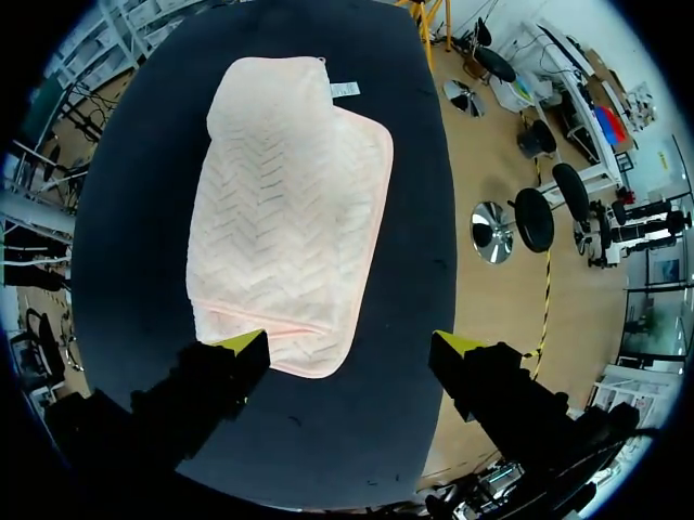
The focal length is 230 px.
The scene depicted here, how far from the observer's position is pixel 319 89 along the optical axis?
22.6 cm

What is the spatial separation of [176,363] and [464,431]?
1618 mm

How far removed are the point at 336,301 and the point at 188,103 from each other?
38.9 cm

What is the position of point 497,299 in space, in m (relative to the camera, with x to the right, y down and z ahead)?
(0.858, 0.256, 1.141)

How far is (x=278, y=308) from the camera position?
0.208 meters

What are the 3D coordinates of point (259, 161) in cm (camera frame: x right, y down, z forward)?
(-9.9, -10.1, 21.7)

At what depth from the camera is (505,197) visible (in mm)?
1224

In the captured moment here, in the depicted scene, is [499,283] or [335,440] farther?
[499,283]

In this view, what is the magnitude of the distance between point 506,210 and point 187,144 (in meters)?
1.582

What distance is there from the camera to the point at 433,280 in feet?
0.875

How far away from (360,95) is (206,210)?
10.23 inches

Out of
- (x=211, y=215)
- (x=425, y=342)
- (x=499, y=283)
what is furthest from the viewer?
(x=499, y=283)

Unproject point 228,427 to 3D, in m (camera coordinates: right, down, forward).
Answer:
(-0.168, 0.233, 0.210)

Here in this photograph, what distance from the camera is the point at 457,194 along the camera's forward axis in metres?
1.165

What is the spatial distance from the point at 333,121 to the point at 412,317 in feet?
0.823

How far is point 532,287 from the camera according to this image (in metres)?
1.196

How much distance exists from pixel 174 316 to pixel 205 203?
5.86 inches

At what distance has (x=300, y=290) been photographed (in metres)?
0.215

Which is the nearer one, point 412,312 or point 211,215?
point 211,215

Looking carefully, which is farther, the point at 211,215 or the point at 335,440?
the point at 335,440

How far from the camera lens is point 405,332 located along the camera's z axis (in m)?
0.256

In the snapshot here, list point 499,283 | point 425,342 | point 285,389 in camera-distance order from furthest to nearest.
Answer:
1. point 499,283
2. point 425,342
3. point 285,389

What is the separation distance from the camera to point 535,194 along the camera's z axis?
0.825 m
